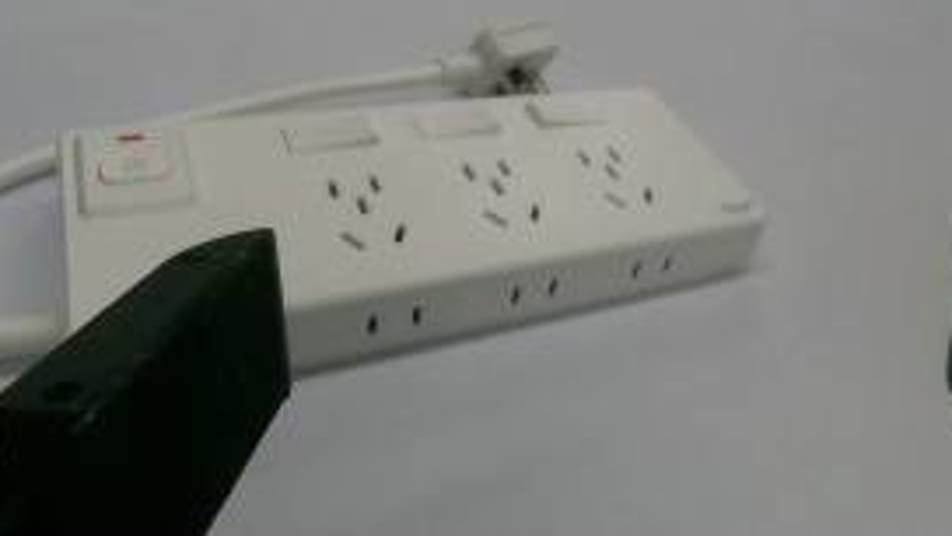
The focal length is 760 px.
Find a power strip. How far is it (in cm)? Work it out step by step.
Pixel: (474, 215)
Endpoints: (69, 262), (760, 205)
Size in the image = √((760 − 69)² + (262 − 205)²) = 693 px
True size ≈ 21.3 cm
Depth = focal length × true size ÷ size in the image = 760 × 21.3 ÷ 693 = 23.4 cm
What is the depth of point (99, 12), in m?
0.321
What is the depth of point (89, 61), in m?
0.293
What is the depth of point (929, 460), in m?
0.228
